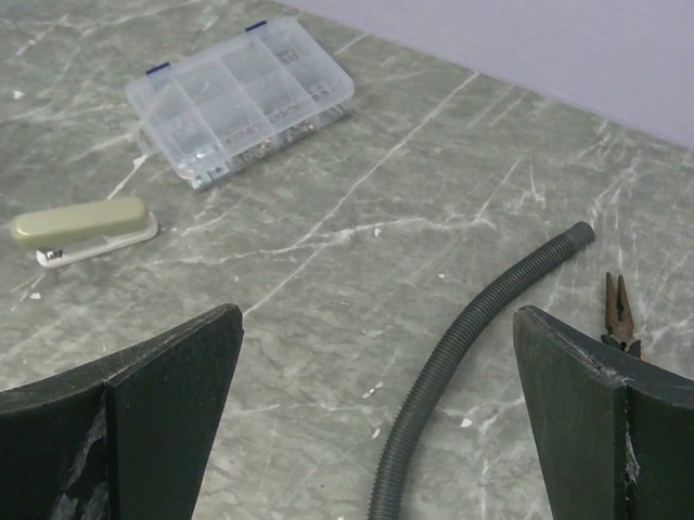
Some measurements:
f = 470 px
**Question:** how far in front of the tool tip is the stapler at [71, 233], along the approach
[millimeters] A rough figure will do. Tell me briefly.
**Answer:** Around 193mm to go.

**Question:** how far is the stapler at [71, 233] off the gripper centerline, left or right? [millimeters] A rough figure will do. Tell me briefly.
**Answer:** Around 274mm to the left.

